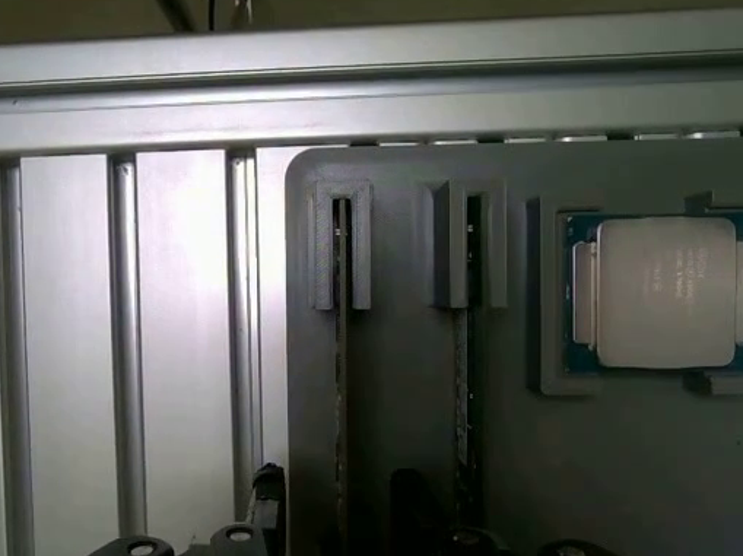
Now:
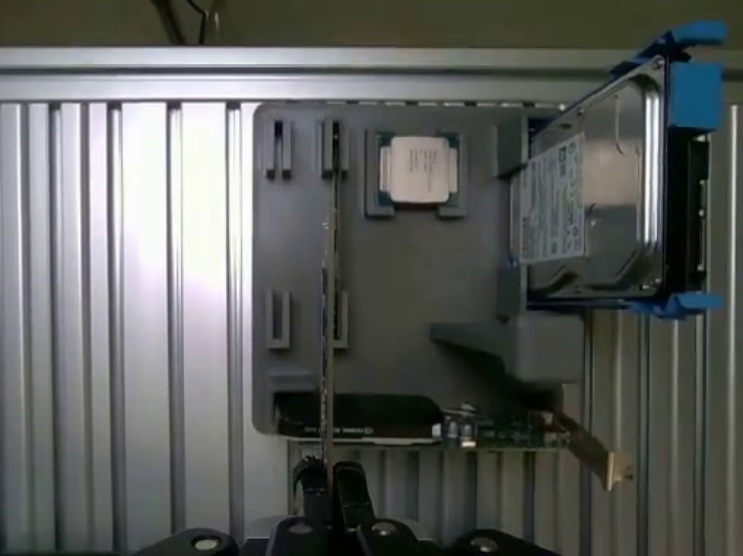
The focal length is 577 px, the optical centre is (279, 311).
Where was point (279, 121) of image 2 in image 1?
[344, 196]
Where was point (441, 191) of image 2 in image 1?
[718, 343]
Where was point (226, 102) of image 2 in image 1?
[228, 148]
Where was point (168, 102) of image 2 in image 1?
[112, 153]
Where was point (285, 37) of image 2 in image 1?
[332, 28]
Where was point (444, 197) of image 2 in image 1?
[724, 356]
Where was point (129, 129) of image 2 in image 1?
[37, 209]
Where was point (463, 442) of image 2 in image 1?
out of view
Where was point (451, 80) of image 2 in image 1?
[713, 83]
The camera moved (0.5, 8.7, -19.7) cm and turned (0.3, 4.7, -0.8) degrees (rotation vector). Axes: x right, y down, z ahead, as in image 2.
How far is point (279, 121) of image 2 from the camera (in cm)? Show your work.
Match in image 1: (344, 196)
Lens distortion: small
Without the rotation = (344, 196) rotated by (-0.3, -4.7, 0.8) degrees = (298, 200)
Parallax in y = 200 − 121 = 79 px
Pixels from centre = 200 − 311 = -111 px
Depth = (focal length × move down − pixels from centre × move ahead) / parallax = (577 × 8.7 − (-111) × (-19.7)) / 79 = (5019.9 − 2186.7) / 79 = 2833.2 / 79 = 35.9 cm
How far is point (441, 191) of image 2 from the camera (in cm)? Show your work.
Match in image 1: (718, 343)
Lens distortion: small
Without the rotation = (718, 343) rotated by (-0.3, -4.7, 0.8) degrees = (647, 350)
Parallax in x = 647 − 441 = 206 px
Pixels from centre = 647 − 279 = 368 px
Depth = (focal length × move right − pixels from centre × move ahead) / parallax = (577 × 0.5 − 368 × (-19.7)) / 206 = (288.5 − (-7249.6)) / 206 = 7538.1 / 206 = 36.6 cm
